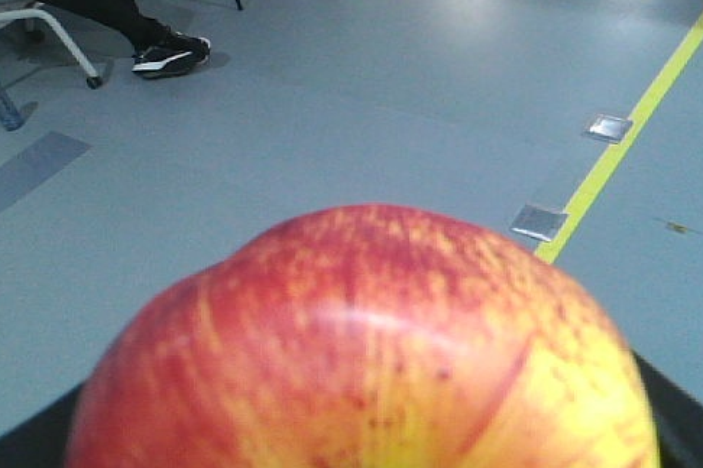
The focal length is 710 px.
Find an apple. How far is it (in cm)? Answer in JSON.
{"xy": [359, 363], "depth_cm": 7.7}
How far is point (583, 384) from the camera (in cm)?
8.1
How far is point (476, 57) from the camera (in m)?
2.530
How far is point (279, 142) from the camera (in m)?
2.344
